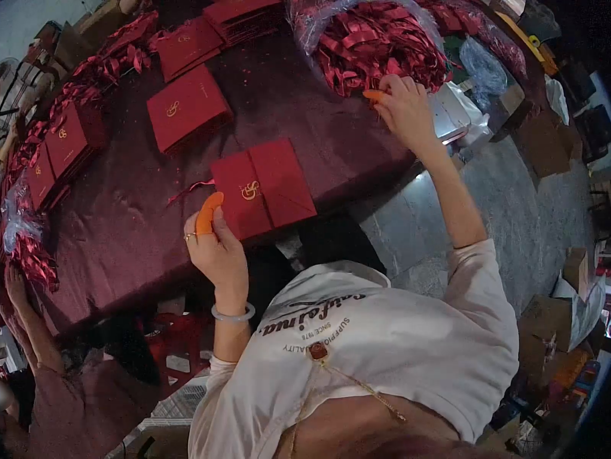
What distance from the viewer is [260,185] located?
1.190 feet

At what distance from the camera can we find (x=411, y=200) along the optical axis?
3.777ft

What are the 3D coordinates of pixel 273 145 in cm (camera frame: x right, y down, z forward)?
(-5.1, -14.1, 37.3)

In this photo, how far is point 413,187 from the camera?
45.80 inches

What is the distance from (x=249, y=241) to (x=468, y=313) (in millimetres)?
744

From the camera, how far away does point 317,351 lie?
241 millimetres

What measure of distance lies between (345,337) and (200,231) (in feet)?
0.683

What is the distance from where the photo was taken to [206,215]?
10.26 inches

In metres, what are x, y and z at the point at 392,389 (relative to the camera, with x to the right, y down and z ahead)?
(0.081, 0.137, 0.159)

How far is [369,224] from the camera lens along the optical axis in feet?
3.778

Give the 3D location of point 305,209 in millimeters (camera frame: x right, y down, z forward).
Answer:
(0, -31, 369)

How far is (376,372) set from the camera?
185mm

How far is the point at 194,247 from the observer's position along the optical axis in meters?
0.256

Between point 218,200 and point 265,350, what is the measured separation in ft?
0.633

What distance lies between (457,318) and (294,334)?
194 mm

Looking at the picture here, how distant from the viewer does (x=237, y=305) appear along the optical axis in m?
0.303

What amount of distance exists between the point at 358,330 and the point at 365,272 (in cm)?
28.5

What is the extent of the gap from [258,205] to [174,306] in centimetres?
85.8
